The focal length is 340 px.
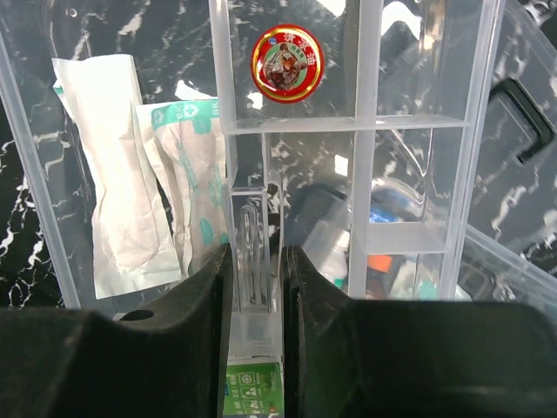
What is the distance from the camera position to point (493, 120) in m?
0.345

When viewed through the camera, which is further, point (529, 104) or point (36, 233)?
point (36, 233)

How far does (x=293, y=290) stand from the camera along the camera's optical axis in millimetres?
98

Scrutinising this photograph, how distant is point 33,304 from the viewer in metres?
0.376

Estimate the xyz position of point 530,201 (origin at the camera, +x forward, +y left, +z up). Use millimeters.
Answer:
(354, -262, 11)

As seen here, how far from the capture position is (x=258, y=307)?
0.158 meters

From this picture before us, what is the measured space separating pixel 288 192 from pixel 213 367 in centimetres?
27.7

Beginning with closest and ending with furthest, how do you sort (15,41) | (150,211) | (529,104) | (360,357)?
(360,357) < (150,211) < (529,104) < (15,41)

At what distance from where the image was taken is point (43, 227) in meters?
0.366

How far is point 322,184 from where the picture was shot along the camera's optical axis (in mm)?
354

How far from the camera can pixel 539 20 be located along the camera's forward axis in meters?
0.336

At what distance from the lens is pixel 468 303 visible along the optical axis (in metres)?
0.035

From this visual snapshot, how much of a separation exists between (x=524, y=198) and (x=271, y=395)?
34.1 cm

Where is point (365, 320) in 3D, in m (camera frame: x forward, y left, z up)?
(0.039, -0.010, -0.013)

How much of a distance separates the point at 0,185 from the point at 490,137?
1.700 feet

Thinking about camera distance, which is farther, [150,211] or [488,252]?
[488,252]

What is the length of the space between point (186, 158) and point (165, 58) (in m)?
0.263

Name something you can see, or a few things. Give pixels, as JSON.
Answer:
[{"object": "red round tin", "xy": [287, 64]}, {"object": "clear divided tray insert", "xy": [374, 122]}]
